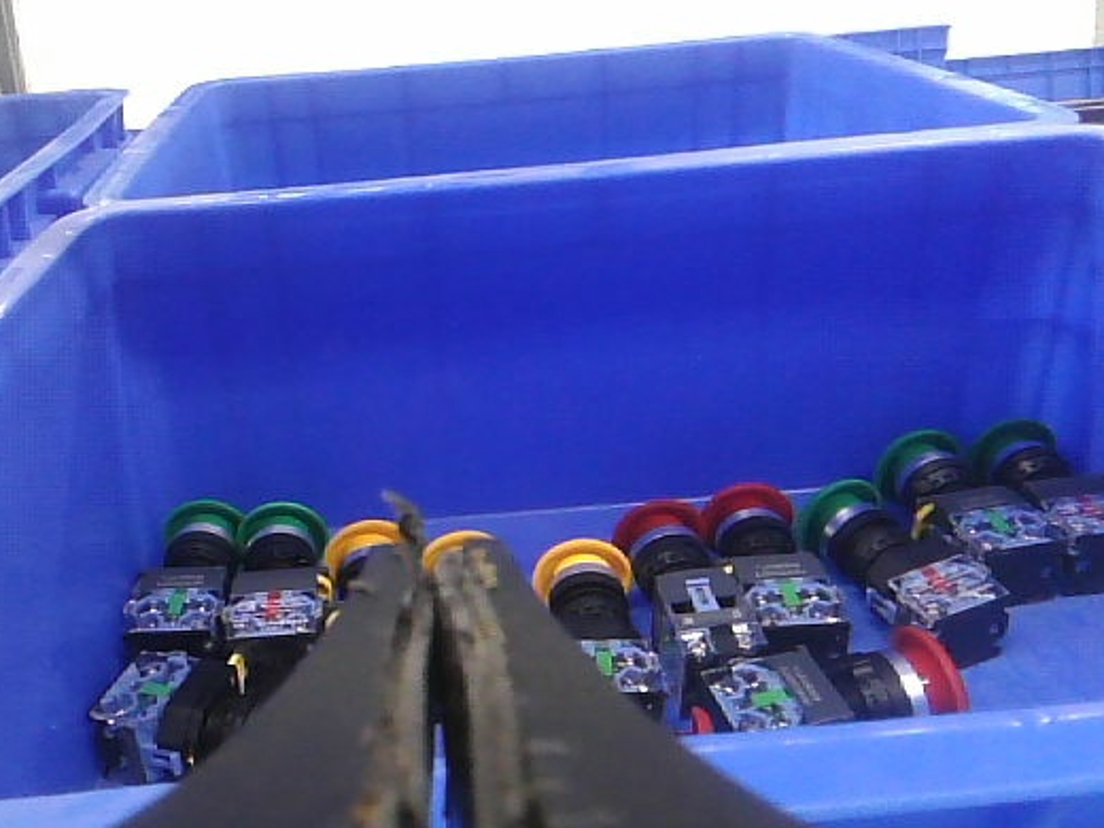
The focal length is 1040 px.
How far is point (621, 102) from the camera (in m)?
0.72
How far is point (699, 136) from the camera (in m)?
0.73
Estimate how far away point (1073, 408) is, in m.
0.45
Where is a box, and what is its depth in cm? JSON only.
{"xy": [775, 90], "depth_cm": 72.5}
